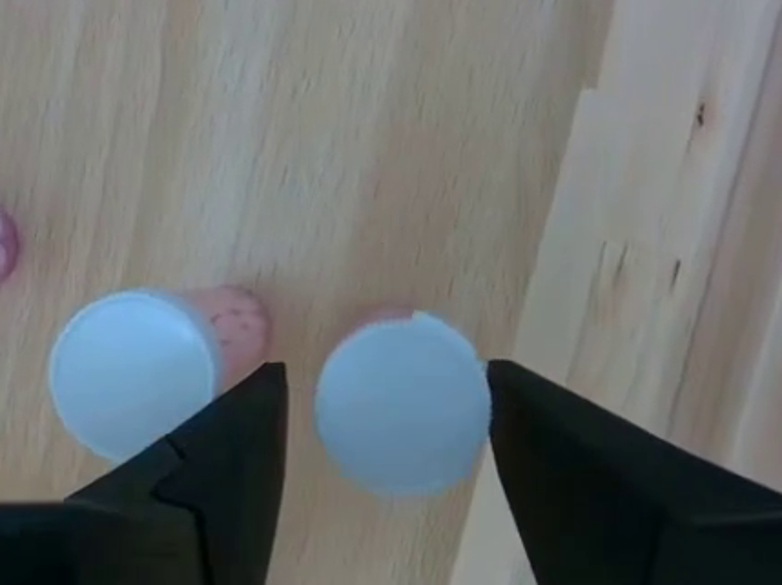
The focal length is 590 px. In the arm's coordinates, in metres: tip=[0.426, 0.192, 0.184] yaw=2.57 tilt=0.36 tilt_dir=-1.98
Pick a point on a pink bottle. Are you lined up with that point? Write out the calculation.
Pink bottle: at (403, 407)
Going straight down, the gripper lands at: (387, 389)
Error right in the picture: about 0.002 m
Error up in the picture: about 0.002 m
Picture right, in the arm's axes = (cos(yaw), sin(yaw)) = (cos(2.57), sin(2.57)) = (-0.841, 0.541)
Picture up, in the arm's axes = (-sin(yaw), cos(yaw)) = (-0.541, -0.841)
Move = error right * picture right + error up * picture up = 0.002 * (-0.841, 0.541) + 0.002 * (-0.541, -0.841) = (-0.003, -0.001) m
New position = tip + move = (0.426, 0.192) + (-0.003, -0.001) = (0.423, 0.191) m
Distance to move = sqrt((-0.003)^2 + (-0.001)^2) = 0.003 m
Lined up (within 0.02 m)? 0.003 < 0.02, so yes
